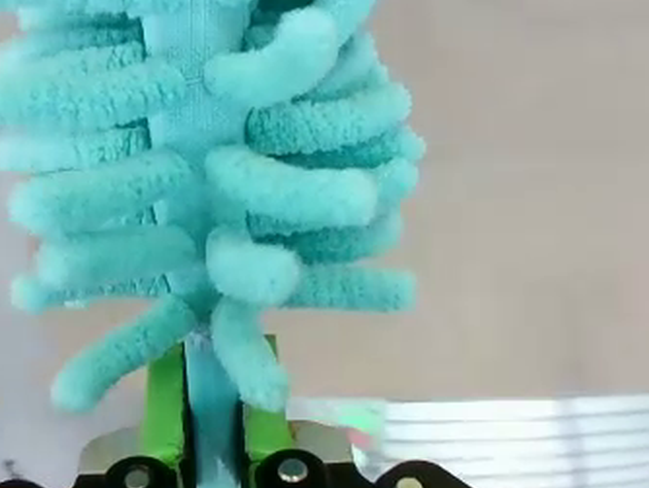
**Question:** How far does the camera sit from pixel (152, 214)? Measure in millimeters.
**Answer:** about 113 mm

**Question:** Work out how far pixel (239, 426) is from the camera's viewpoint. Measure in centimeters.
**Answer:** about 12.6 cm

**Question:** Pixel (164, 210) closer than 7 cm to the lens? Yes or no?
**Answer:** no

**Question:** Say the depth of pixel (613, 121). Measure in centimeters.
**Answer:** about 52.4 cm

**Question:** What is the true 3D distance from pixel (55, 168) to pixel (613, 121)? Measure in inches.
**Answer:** about 19.9 in

